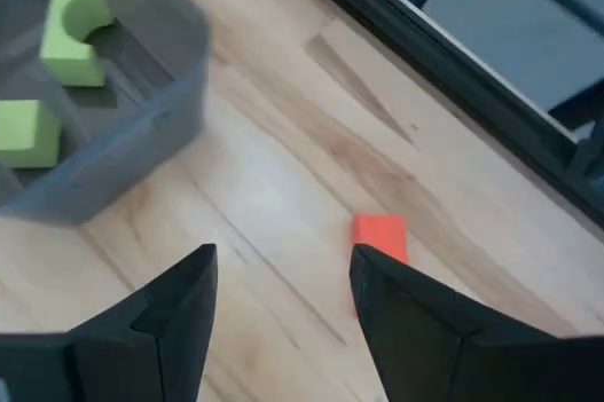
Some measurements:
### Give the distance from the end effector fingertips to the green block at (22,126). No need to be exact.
180 millimeters.

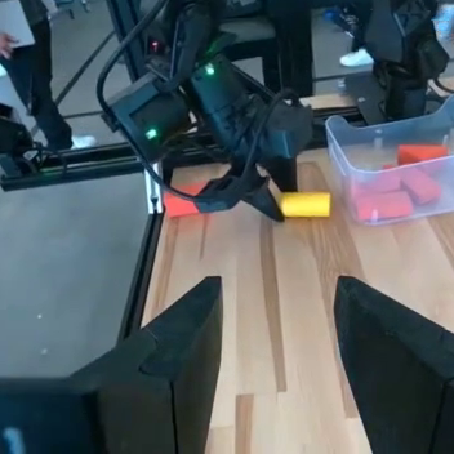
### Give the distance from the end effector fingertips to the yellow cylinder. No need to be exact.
398 millimeters.

